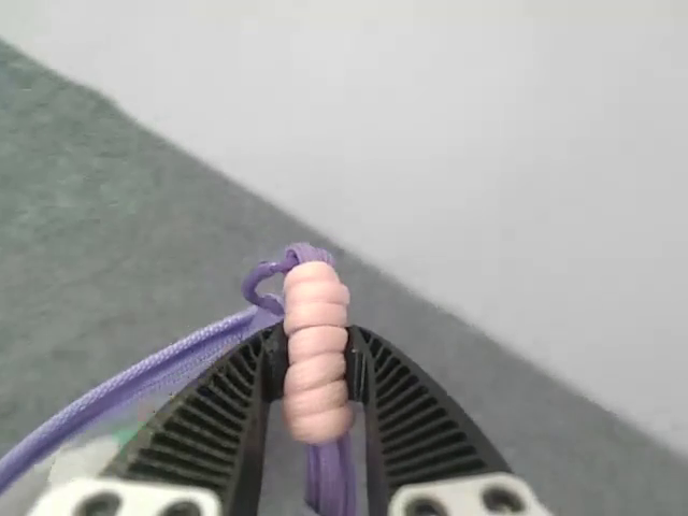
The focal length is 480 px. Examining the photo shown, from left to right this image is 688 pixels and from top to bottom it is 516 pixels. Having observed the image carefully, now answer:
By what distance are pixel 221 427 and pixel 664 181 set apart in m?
0.373

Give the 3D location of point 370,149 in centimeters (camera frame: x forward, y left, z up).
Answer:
(41.0, -1.3, 9.2)

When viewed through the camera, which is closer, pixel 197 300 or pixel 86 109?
pixel 197 300

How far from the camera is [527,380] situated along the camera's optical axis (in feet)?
1.646

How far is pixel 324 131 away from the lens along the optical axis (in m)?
0.412

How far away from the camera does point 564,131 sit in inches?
13.78

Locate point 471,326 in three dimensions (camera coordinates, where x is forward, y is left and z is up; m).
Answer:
(0.508, -0.122, -0.071)

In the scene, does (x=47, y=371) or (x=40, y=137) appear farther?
(x=40, y=137)

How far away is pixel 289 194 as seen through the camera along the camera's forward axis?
47.1cm

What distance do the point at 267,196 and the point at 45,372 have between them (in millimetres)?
239

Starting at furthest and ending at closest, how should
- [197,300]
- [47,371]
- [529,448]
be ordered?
1. [529,448]
2. [197,300]
3. [47,371]

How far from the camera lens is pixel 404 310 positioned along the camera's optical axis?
19.31 inches

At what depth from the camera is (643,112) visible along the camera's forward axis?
1.070ft

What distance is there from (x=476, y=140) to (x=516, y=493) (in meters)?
0.334

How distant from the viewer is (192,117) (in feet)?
1.473

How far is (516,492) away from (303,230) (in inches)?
17.08

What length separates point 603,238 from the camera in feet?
1.301

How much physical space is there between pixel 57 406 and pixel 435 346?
0.320 m

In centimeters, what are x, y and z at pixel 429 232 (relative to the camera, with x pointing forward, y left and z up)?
(44.7, -6.9, 2.4)

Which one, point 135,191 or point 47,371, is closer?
point 47,371

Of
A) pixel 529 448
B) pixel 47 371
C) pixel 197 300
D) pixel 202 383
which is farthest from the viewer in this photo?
pixel 529 448

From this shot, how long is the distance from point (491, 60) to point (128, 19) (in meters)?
0.298

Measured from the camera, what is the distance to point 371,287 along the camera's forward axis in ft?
1.610
